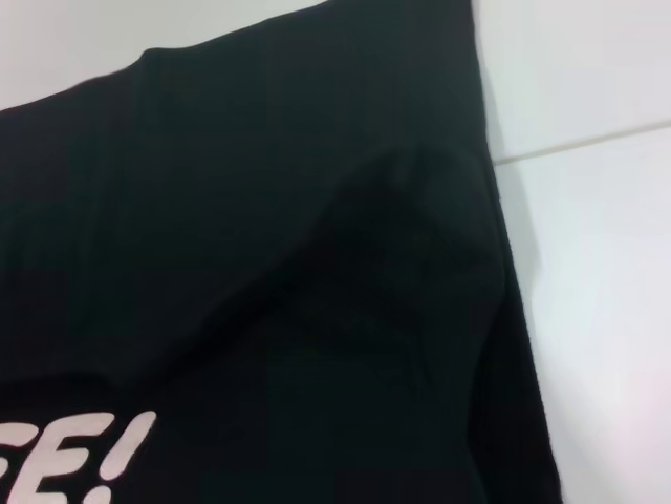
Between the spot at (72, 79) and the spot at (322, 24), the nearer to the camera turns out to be the spot at (322, 24).
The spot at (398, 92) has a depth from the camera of 37.4 centimetres.
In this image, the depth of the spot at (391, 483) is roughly 24.1 centimetres.
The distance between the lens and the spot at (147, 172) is 40.1 centimetres.
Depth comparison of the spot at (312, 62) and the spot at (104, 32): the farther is the spot at (104, 32).
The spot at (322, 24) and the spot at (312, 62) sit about 3.6 centimetres from each other.
